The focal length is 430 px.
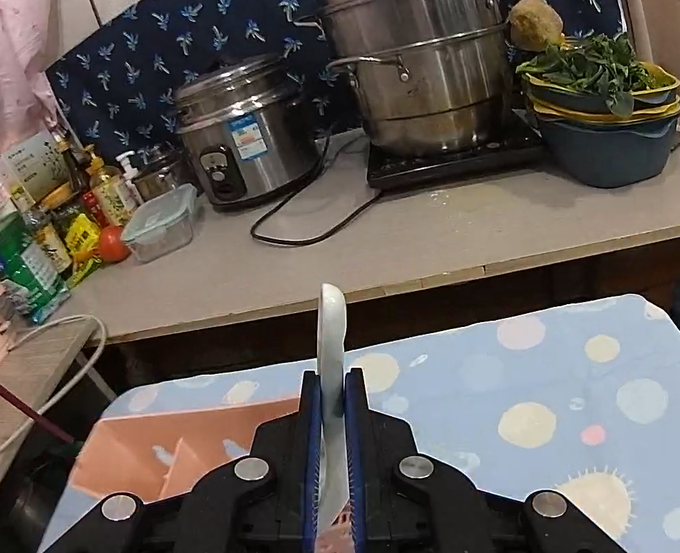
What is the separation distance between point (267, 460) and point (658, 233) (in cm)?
51.4

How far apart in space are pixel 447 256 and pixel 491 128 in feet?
0.848

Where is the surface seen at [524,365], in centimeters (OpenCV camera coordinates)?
(16.7, 8.0, 35.7)

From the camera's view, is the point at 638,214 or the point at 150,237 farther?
the point at 150,237

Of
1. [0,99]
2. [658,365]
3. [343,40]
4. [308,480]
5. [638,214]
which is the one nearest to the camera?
[308,480]

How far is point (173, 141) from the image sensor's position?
1.061m

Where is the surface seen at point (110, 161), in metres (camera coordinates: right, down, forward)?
(-0.660, -0.333, 1.077)

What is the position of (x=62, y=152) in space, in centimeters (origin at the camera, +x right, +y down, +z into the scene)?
(-68.7, -31.0, 87.1)

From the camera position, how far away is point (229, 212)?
2.667 feet

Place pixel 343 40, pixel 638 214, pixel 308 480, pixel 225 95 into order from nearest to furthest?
pixel 308 480 → pixel 638 214 → pixel 343 40 → pixel 225 95

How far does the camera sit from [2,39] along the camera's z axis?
690mm

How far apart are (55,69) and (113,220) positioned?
51.6 centimetres

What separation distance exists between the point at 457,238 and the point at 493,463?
0.286m

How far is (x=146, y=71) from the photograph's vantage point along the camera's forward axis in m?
0.913

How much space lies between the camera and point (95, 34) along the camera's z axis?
842 millimetres

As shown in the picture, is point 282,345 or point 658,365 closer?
point 658,365

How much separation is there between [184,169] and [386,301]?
662 millimetres

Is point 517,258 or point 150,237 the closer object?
point 517,258

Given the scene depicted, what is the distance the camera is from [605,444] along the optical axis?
263mm

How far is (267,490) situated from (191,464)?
21.5 centimetres

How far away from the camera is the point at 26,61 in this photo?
2.620ft

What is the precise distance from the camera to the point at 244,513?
0.216ft

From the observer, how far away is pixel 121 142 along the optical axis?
105.2cm
